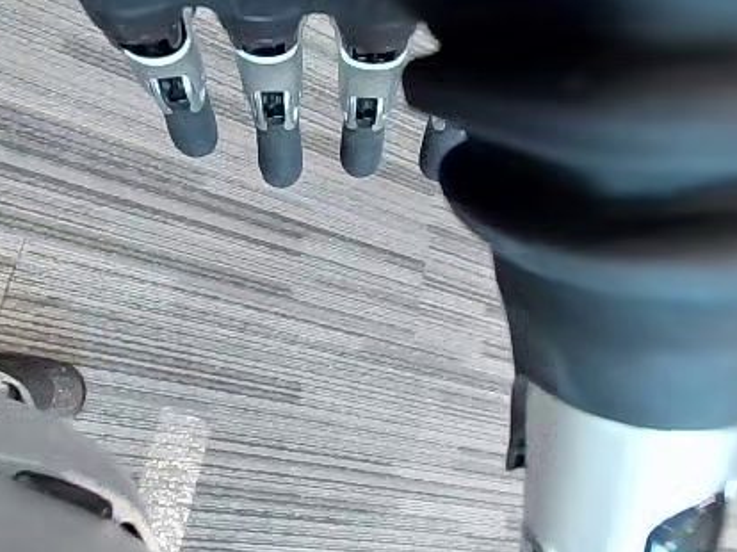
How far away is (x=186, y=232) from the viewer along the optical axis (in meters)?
0.588

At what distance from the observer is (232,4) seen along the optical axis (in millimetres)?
93

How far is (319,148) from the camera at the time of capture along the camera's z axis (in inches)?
26.54

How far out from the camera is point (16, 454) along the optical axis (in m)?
0.226

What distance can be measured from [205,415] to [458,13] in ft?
1.930

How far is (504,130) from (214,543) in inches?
24.89

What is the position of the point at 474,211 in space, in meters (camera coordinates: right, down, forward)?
(0.014, -0.009, 0.071)

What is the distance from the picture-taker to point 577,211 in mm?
61

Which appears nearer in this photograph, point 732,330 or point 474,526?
point 732,330

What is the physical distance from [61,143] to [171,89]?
0.472 meters

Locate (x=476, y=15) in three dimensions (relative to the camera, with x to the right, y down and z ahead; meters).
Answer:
(0.012, -0.029, 0.059)

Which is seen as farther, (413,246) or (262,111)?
(413,246)

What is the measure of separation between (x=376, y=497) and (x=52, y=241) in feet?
1.540

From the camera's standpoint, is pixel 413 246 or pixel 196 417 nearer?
pixel 196 417

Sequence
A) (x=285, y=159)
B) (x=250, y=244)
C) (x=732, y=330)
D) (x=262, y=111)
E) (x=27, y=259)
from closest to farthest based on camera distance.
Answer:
(x=732, y=330), (x=262, y=111), (x=285, y=159), (x=27, y=259), (x=250, y=244)

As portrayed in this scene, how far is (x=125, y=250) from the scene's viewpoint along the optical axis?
0.558 metres

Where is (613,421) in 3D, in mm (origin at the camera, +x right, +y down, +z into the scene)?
(34, 20, 77)

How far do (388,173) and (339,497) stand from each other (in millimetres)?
409

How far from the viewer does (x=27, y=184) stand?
1.705 ft

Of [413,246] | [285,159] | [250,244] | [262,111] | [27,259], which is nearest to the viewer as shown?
[262,111]

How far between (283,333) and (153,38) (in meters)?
0.534

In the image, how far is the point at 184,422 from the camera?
0.578 m

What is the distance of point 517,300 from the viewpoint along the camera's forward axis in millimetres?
77
